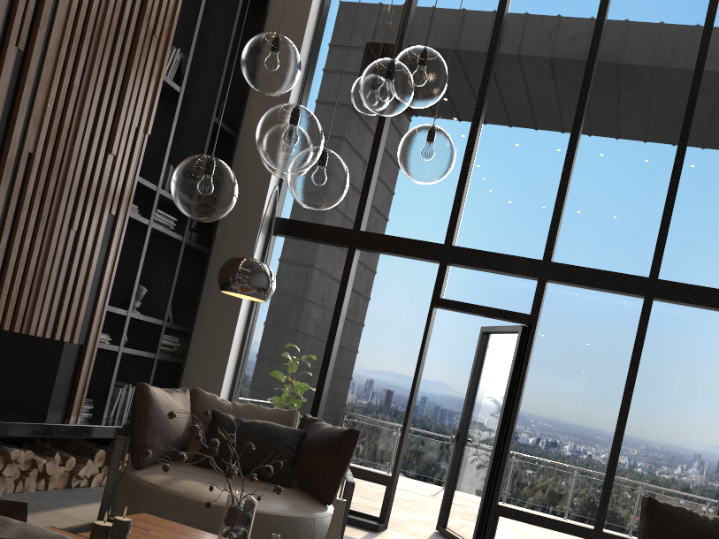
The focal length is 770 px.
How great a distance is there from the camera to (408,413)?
651 cm

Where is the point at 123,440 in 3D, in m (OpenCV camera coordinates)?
(-1.39, 1.01, 4.51)

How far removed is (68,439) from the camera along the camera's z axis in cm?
609

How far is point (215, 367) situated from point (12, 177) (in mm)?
2720

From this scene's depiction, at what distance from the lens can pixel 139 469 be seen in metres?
4.48

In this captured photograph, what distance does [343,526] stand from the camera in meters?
4.69

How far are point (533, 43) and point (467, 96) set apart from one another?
71cm

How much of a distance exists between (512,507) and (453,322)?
18523 millimetres

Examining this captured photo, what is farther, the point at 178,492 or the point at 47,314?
the point at 47,314

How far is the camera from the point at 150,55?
585cm

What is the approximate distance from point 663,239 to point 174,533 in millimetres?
4567

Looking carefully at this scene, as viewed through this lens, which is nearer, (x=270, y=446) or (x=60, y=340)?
(x=270, y=446)

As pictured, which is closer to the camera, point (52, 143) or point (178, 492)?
point (178, 492)

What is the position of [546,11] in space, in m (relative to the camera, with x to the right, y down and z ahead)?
(1.63, -2.21, 7.02)

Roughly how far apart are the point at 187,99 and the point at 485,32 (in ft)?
8.86

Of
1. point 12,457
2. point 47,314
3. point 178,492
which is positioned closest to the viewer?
point 178,492

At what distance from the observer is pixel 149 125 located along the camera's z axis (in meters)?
5.92

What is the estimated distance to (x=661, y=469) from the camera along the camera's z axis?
587 centimetres

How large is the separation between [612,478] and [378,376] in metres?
2.15

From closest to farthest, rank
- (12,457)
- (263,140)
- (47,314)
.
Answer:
(263,140) → (12,457) → (47,314)

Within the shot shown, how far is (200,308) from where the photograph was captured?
7.18 metres

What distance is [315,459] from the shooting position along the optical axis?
4806mm

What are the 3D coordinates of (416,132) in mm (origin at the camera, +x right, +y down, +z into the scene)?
(227, -535, 3170)
